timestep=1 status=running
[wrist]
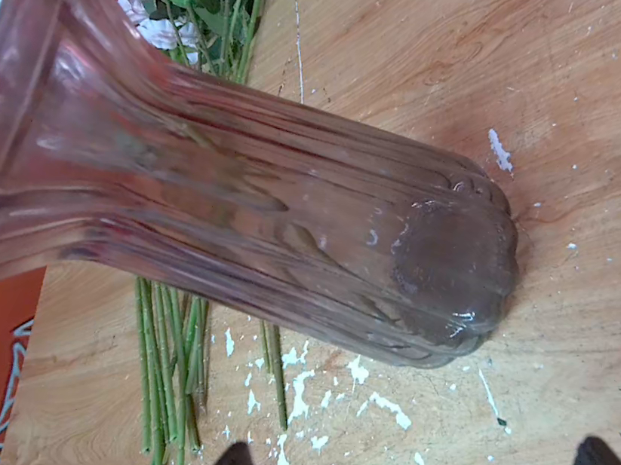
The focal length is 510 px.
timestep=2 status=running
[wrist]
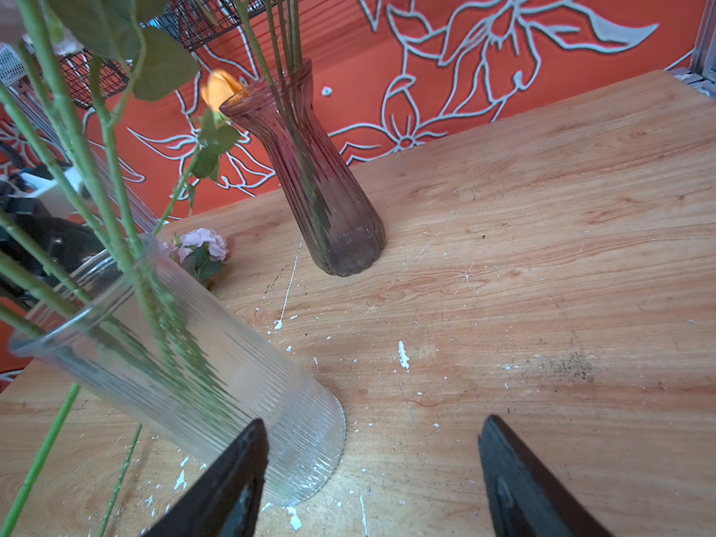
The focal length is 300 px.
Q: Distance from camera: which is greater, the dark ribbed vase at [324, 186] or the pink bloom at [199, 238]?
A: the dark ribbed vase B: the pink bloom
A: B
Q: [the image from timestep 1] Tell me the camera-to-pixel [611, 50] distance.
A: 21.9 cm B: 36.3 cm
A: A
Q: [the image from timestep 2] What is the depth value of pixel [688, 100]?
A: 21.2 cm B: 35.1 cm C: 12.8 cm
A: B
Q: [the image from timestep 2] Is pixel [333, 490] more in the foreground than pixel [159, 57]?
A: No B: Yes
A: A
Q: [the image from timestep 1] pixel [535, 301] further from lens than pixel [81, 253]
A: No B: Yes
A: B
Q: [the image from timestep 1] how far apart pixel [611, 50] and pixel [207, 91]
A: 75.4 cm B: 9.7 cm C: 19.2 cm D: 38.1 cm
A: C
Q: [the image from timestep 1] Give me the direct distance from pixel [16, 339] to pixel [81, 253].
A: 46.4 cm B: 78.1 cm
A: B
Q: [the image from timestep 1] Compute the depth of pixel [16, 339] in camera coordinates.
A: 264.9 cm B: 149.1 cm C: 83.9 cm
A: C
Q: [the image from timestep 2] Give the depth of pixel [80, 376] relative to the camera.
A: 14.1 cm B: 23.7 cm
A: A
